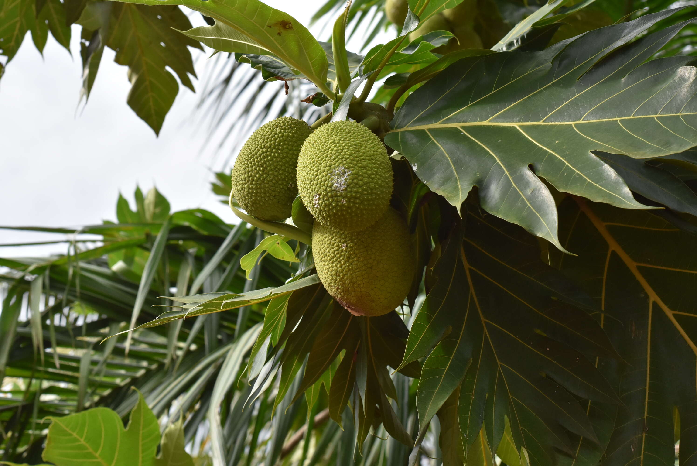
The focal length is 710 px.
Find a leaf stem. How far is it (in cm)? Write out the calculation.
Location: (272, 226)
Edges: (230, 208), (311, 241)
Size in the image = √((311 − 230)² + (241 − 208)²) = 87 px
Actual size ≈ 12.6 cm
Depth = focal length × actual size ÷ size in the image = 710 × 12.6 ÷ 87 = 102.8 cm
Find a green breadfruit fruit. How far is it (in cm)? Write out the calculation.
Location: (345, 176)
Edges: (334, 121), (356, 230)
Size in the image = √((356 − 334)² + (230 − 121)²) = 111 px
Actual size ≈ 14.0 cm
Depth = focal length × actual size ÷ size in the image = 710 × 14.0 ÷ 111 = 89.5 cm
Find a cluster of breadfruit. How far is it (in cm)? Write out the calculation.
Location: (334, 206)
Edges: (268, 122), (403, 299)
Size in the image = √((403 − 268)² + (299 − 122)²) = 223 px
Actual size ≈ 29.4 cm
Depth = focal length × actual size ÷ size in the image = 710 × 29.4 ÷ 223 = 93.6 cm
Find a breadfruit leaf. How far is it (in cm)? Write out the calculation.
Location: (222, 301)
Edges: (107, 337), (318, 280)
Size in the image = √((318 − 107)² + (337 − 280)²) = 219 px
Actual size ≈ 29.8 cm
Depth = focal length × actual size ÷ size in the image = 710 × 29.8 ÷ 219 = 96.6 cm
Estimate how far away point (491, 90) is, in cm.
94.7
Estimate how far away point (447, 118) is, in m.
0.95
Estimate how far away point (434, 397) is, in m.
0.94
